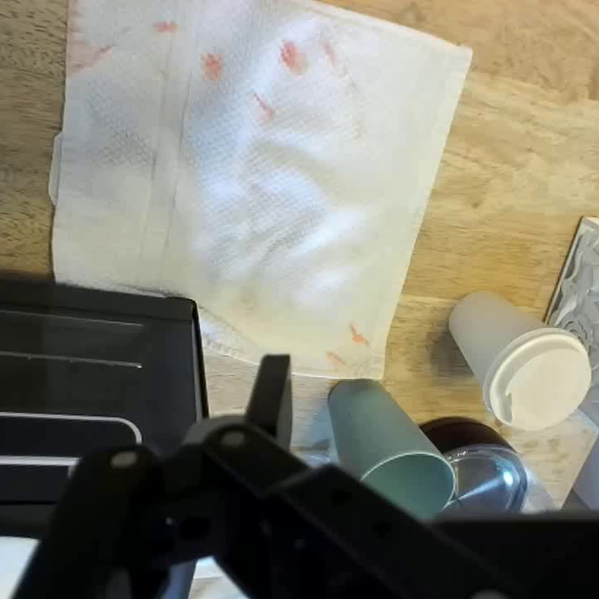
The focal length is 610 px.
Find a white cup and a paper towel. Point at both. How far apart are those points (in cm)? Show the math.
White cup: pixel (528, 360), depth ≈ 45.9 cm
Paper towel: pixel (259, 109), depth ≈ 41.9 cm
Difference across the image ≈ 26.5 cm
Depth difference = 45.9 − 41.9 = 4.0 cm
Straight-line distance = √(difference across the image² + depth difference²) = √(26.5² + 4.0²) = 26.8 cm
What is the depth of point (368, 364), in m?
0.554
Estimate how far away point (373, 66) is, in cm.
42.7
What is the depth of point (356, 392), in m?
0.544
